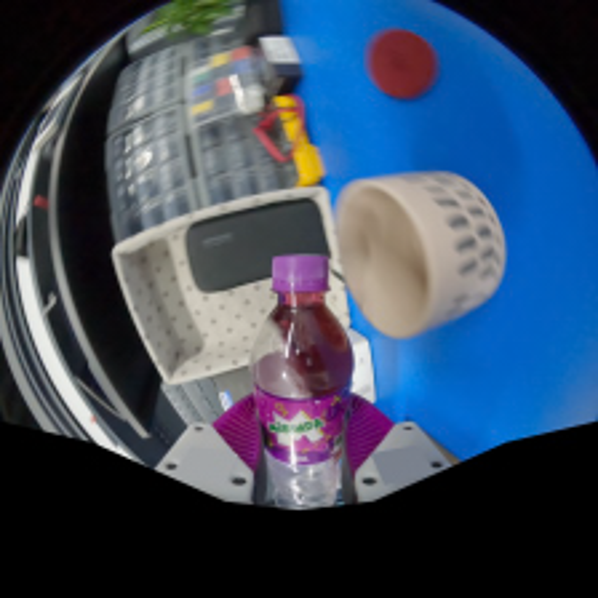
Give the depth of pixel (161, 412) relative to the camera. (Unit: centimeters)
About 61.4 cm.
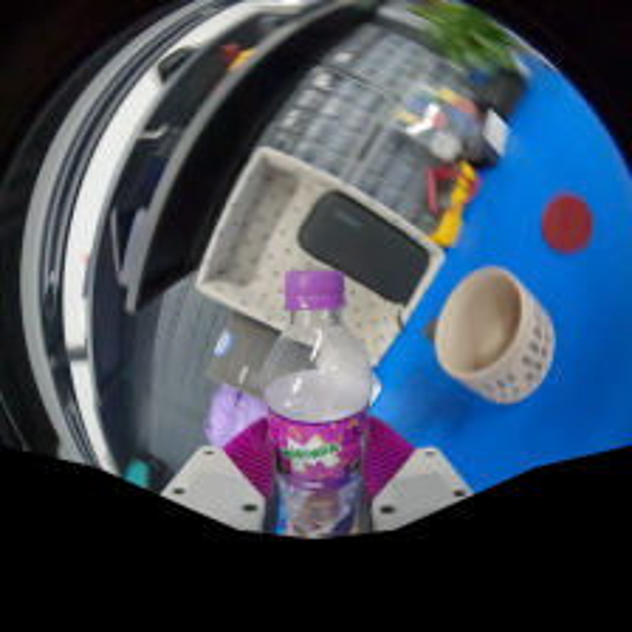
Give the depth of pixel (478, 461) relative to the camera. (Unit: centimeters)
About 16.6 cm.
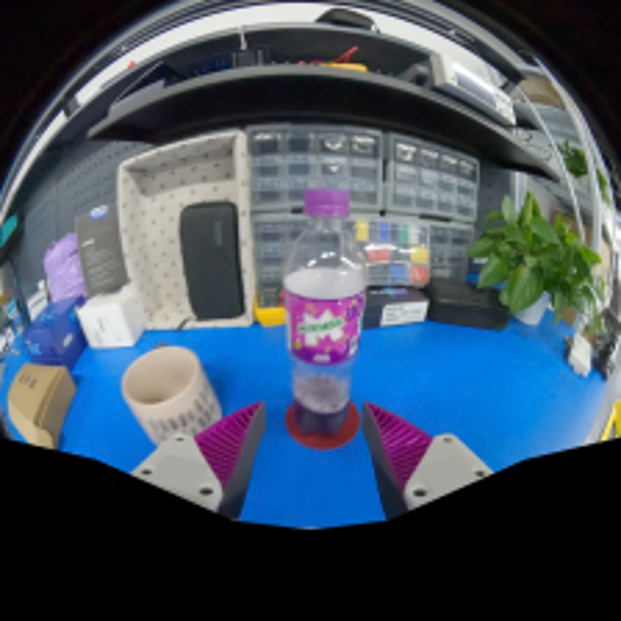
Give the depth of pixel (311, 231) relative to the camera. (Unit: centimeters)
About 14.9 cm.
